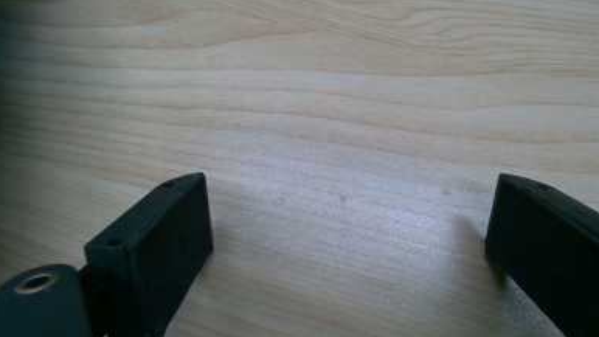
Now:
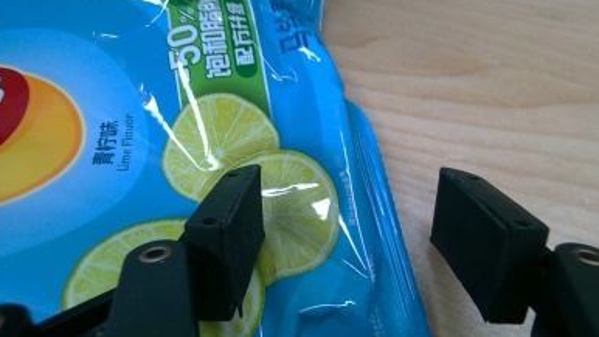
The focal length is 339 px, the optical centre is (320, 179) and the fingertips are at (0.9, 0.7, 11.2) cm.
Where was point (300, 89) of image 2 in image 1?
out of view
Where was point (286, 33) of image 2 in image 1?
out of view
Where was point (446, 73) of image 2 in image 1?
[140, 21]
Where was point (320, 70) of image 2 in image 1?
out of view
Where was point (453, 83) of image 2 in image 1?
[145, 30]
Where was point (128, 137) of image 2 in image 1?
out of view
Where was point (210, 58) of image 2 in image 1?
out of view
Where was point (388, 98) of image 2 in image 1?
[76, 52]
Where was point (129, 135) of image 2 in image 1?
out of view
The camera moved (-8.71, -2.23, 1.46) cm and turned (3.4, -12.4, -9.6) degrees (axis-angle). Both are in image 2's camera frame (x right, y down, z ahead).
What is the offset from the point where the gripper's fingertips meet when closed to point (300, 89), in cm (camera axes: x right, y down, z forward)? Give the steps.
Match in image 1: out of view, so can't triangulate
Depth: about 11.9 cm
Right of the camera = (x - centre x) * depth / focal length = (300 - 320) * 11.9 / 339 = -0.7 cm
Down from the camera = (y - centre y) * depth / focal length = (89 - 179) * 11.9 / 339 = -3.2 cm
Offset = (right, down, depth) - fingertips = (-0.7, -3.2, 11.9) - (0.9, 0.7, 11.2) = (-1.6, -3.9, 0.7) cm
Between the fingers? no
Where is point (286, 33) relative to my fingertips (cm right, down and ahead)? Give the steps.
Match in image 1: out of view, so can't triangulate
Depth: about 13.6 cm
Right of the camera = (x - centre x) * depth / focal length = (286 - 320) * 13.6 / 339 = -1.4 cm
Down from the camera = (y - centre y) * depth / focal length = (33 - 179) * 13.6 / 339 = -5.9 cm
Offset = (right, down, depth) - fingertips = (-1.4, -5.9, 13.6) - (0.9, 0.7, 11.2) = (-2.3, -6.6, 2.4) cm
Between the fingers? no
